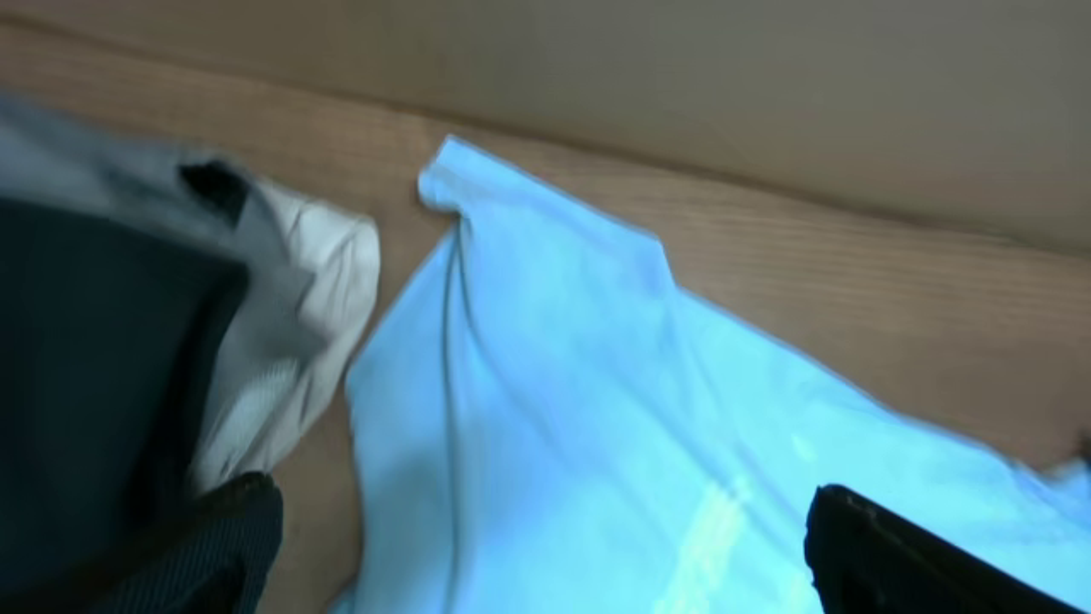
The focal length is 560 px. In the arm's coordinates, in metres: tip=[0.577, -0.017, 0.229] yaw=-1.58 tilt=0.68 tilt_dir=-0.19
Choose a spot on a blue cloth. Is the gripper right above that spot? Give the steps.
Blue cloth: pixel (604, 437)
Where the gripper would land: (486, 449)
Error right in the picture ~ 0.071 m
Error up in the picture ~ 0.007 m
Picture right, in the arm's axes = (cos(yaw), sin(yaw)) = (cos(-1.58), sin(-1.58)) = (-0.009, -1.000)
Picture up, in the arm's axes = (-sin(yaw), cos(yaw)) = (1.000, -0.009)
Move = error right * picture right + error up * picture up = 0.071 * (-0.009, -1.000) + 0.007 * (1.000, -0.009) = (0.006, -0.071) m
New position = tip + move = (0.577, -0.017) + (0.006, -0.071) = (0.583, -0.088) m
Distance to move = sqrt(0.006**2 + (-0.071)**2) = 0.071 m
Lined up (within 0.02 m)? 0.071 >= 0.02, so no
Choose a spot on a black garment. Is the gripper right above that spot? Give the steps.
Black garment: pixel (120, 304)
Where the gripper would land: (486, 449)
Error right in the picture ~ -0.140 m
Error up in the picture ~ 0.055 m
Picture right, in the arm's axes = (cos(yaw), sin(yaw)) = (cos(-1.58), sin(-1.58)) = (-0.009, -1.000)
Picture up, in the arm's axes = (-sin(yaw), cos(yaw)) = (1.000, -0.009)
Move = error right * picture right + error up * picture up = -0.140 * (-0.009, -1.000) + 0.055 * (1.000, -0.009) = (0.056, 0.140) m
New position = tip + move = (0.577, -0.017) + (0.056, 0.140) = (0.633, 0.123) m
Distance to move = sqrt(0.056**2 + 0.140**2) = 0.151 m
Lined up (within 0.02 m)? 0.151 >= 0.02, so no
